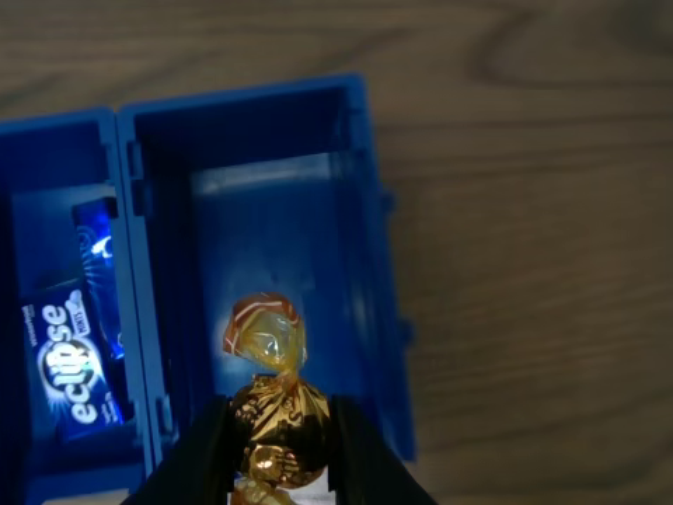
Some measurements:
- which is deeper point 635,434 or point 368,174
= point 635,434
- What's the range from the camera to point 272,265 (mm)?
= 254
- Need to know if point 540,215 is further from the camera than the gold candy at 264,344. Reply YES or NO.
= YES
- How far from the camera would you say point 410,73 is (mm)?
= 278
